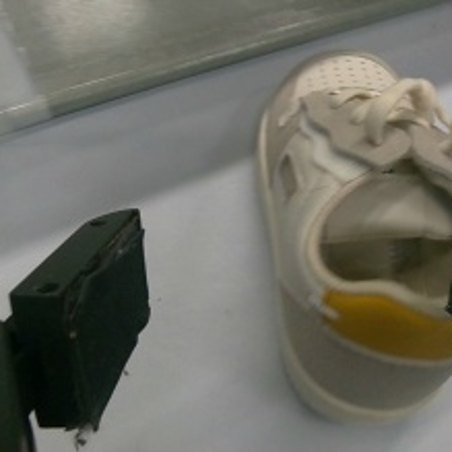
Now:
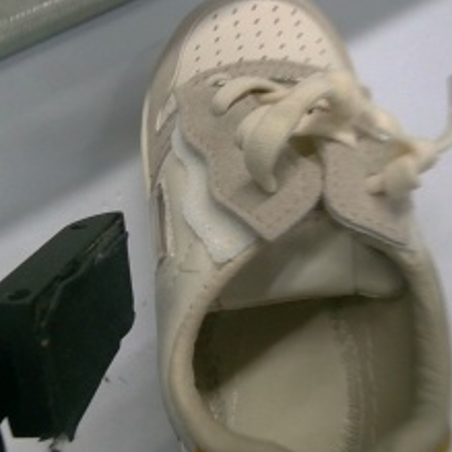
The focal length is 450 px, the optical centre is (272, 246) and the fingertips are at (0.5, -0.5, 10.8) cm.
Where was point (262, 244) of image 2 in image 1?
[373, 172]
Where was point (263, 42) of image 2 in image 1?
[355, 80]
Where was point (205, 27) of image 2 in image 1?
[313, 69]
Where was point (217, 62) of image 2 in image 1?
[325, 88]
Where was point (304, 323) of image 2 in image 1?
[378, 267]
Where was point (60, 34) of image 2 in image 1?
[197, 75]
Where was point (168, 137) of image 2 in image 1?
[293, 126]
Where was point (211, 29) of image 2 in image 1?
[318, 71]
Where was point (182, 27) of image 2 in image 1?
[296, 69]
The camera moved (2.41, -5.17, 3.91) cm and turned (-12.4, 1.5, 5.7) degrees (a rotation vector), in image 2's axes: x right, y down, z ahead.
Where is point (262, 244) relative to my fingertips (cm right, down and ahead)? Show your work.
Match in image 1: (373, 172)
Lens distortion: small
Without the rotation = (373, 172) rotated by (12.4, -1.5, -5.7) degrees = (353, 57)
Parallax in y = 57 - 244 = -187 px
Pixels from centre = 57 - 246 = -189 px
Depth = (focal length · move down - pixels from centre · move ahead) / parallax = (450 · (-5.17) - (-189) · 3.91) / (-187) = (-2326.5 - (-738.99)) / (-187) = -1587.51 / (-187) = 8.5 cm
Right of the camera = (x - centre x) · depth / focal length = (262 - 272) · 8.5 / 450 = -0.2 cm
Down from the camera = (y - centre y) · depth / focal length = (244 - 246) · 8.5 / 450 = 0.0 cm
Offset = (right, down, depth) - fingertips = (-0.2, 0.0, 8.5) - (0.5, -0.5, 10.8) = (-0.7, 0.5, -2.3) cm
Between the fingers? yes
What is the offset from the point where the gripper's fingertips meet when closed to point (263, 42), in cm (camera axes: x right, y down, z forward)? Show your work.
Match in image 1: (355, 80)
Lens distortion: small
Without the rotation = (355, 80) rotated by (12.4, -1.5, -5.7) degrees = (328, -49)
Parallax in y = -49 - 42 = -91 px
Pixels from centre = -49 - 246 = -295 px
Depth = (focal length · move down - pixels from centre · move ahead) / parallax = (450 · (-5.17) - (-295) · 3.91) / (-91) = (-2326.5 - (-1153.45)) / (-91) = -1173.05 / (-91) = 12.9 cm
Right of the camera = (x - centre x) · depth / focal length = (263 - 272) · 12.9 / 450 = -0.3 cm
Down from the camera = (y - centre y) · depth / focal length = (42 - 246) · 12.9 / 450 = -5.8 cm
Offset = (right, down, depth) - fingertips = (-0.3, -5.8, 12.9) - (0.5, -0.5, 10.8) = (-0.8, -5.3, 2.1) cm
Between the fingers? no
